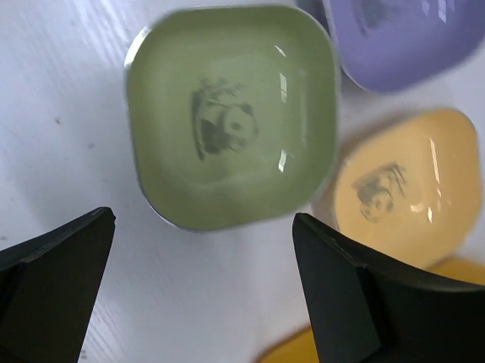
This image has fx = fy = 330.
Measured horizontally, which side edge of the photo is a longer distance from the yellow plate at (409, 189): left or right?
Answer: left
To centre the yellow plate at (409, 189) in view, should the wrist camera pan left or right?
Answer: right
